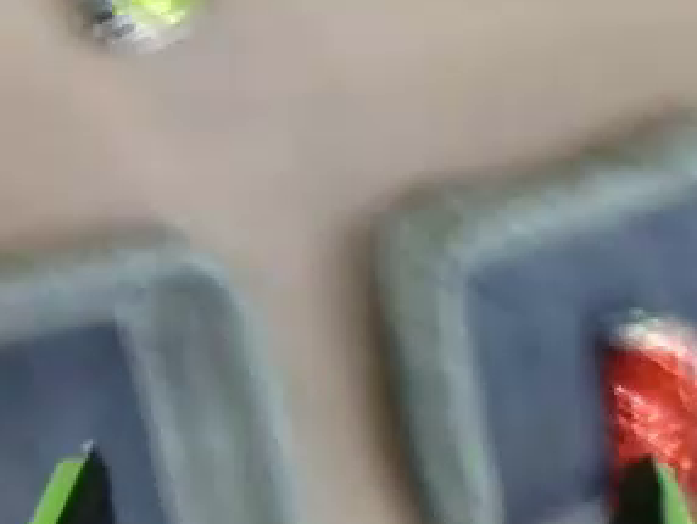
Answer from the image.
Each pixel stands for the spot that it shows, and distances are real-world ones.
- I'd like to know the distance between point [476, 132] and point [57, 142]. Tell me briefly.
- Around 20.6 centimetres.
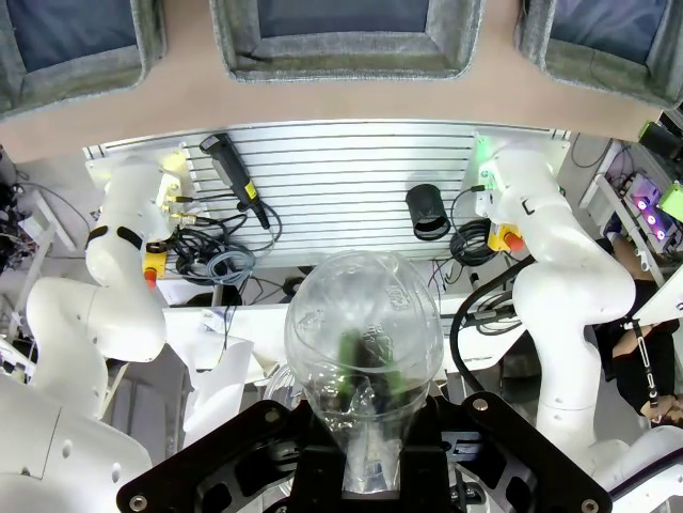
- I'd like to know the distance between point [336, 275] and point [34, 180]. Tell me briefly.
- Around 226.0 centimetres.
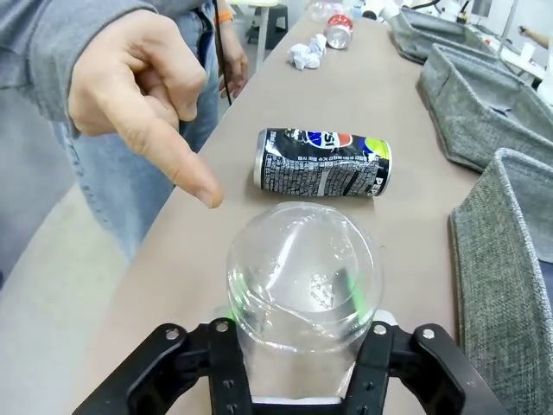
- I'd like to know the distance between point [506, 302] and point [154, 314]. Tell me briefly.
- Around 22.4 centimetres.
